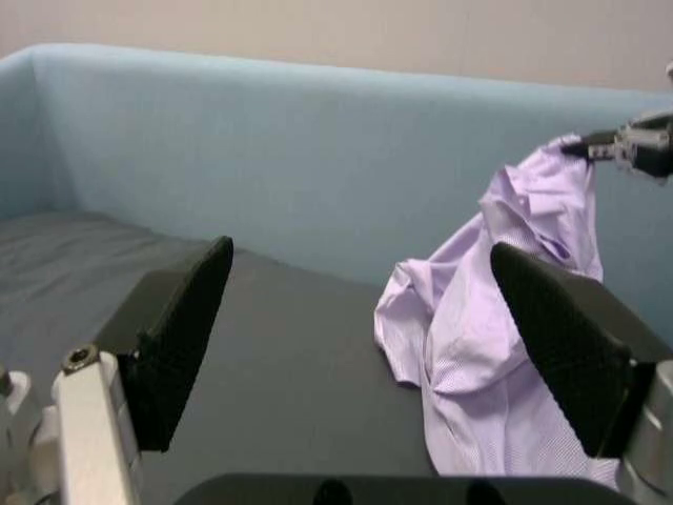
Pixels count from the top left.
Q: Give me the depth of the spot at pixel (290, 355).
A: 536 mm
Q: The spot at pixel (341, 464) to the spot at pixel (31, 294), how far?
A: 621 mm
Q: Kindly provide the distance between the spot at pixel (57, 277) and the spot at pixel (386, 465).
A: 687 mm
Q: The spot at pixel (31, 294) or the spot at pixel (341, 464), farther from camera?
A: the spot at pixel (31, 294)
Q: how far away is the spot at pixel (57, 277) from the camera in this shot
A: 674 mm
